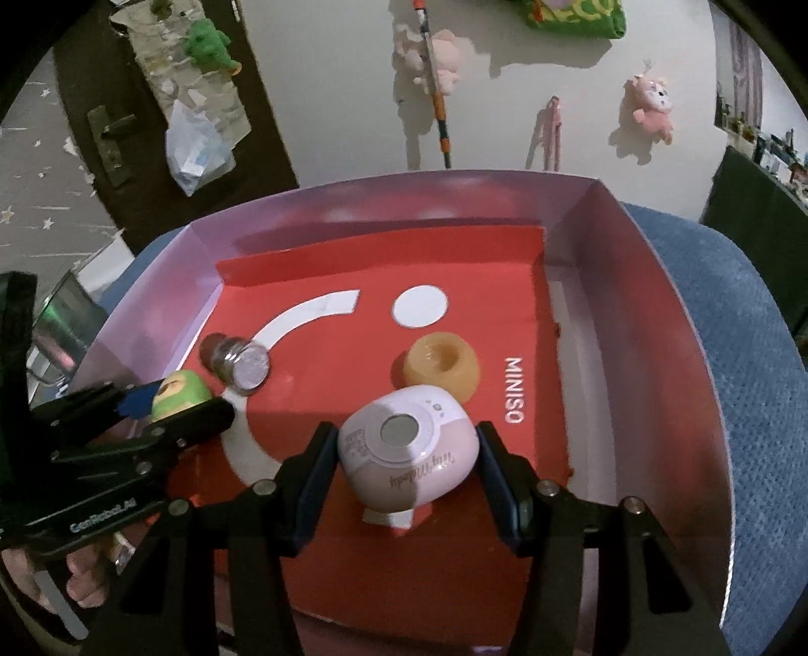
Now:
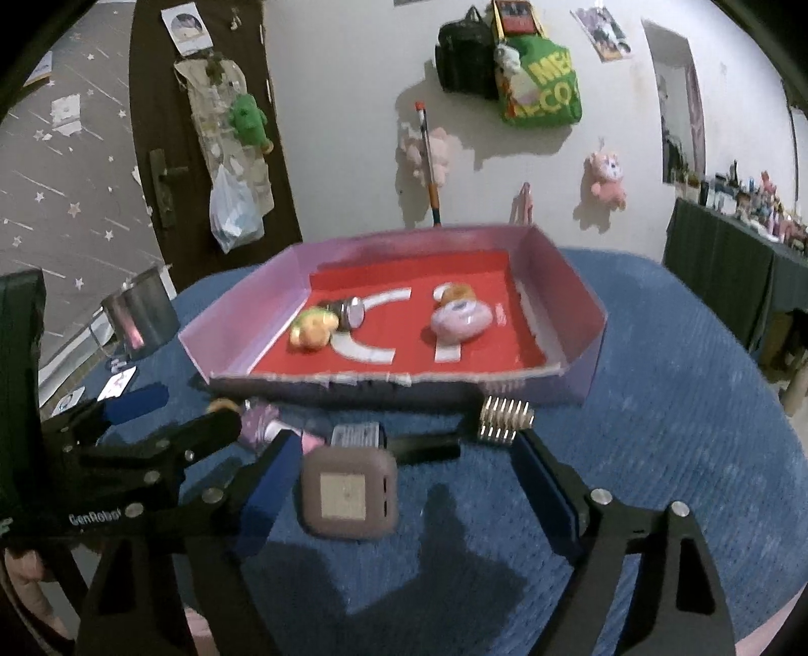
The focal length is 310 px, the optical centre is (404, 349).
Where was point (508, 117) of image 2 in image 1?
[533, 20]
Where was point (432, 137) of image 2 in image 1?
[436, 40]
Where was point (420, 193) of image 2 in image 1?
[424, 101]
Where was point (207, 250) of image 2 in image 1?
[171, 195]
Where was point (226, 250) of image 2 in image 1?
[189, 193]
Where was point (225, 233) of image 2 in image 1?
[185, 175]
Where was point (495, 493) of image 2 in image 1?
out of view
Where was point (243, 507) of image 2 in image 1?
on the gripper
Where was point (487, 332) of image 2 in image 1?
hidden
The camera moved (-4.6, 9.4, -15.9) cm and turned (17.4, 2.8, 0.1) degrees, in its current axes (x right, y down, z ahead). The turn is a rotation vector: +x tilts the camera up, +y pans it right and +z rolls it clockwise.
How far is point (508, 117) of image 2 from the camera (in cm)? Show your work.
In image 1: (533, 20)
Lens distortion: too large to triangulate
Depth ≈ 83.7 cm
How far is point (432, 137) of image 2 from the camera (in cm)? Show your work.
In image 1: (436, 40)
Lens distortion: too large to triangulate
Depth ≈ 99.7 cm
